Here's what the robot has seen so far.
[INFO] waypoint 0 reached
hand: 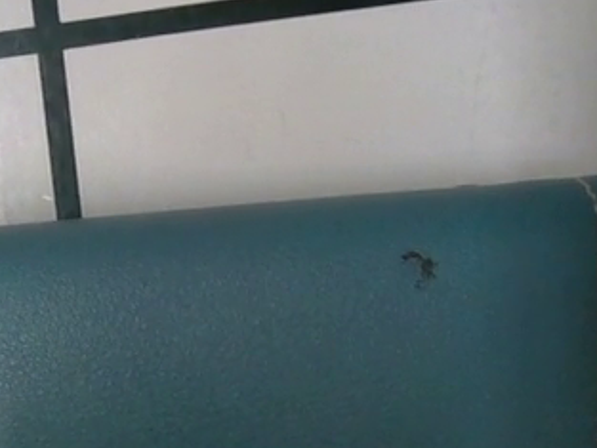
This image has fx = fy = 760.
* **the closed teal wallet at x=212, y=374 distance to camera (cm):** 8.9
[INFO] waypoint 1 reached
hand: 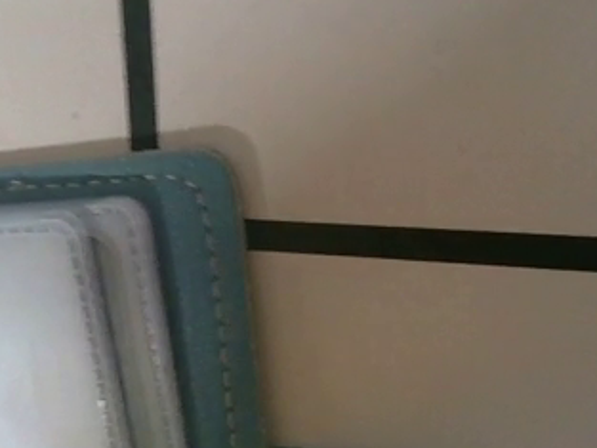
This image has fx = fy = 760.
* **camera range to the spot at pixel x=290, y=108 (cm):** 8.8
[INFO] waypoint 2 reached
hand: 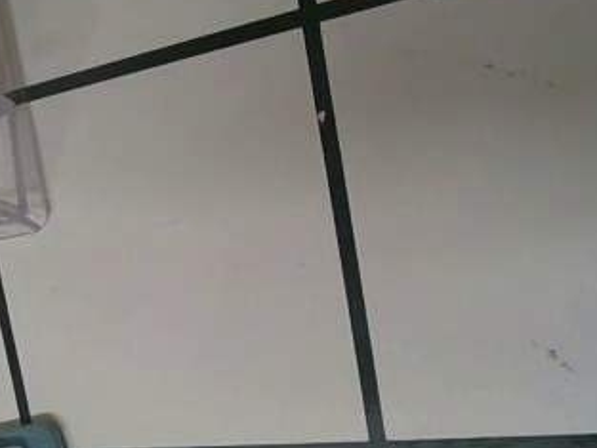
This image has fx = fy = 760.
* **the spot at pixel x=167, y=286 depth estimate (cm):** 18.8
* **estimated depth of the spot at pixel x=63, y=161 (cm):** 19.2
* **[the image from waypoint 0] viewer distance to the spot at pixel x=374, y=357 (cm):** 9.0
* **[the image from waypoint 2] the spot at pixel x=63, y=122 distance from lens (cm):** 19.1
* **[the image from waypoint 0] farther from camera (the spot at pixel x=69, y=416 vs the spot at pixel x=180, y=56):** spot at pixel x=180, y=56
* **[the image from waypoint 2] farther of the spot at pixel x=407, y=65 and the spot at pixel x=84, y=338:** spot at pixel x=84, y=338
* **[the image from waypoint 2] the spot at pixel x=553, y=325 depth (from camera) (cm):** 16.5
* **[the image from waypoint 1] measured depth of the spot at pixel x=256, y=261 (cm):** 9.4
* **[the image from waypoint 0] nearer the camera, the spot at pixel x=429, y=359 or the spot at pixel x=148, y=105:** spot at pixel x=429, y=359
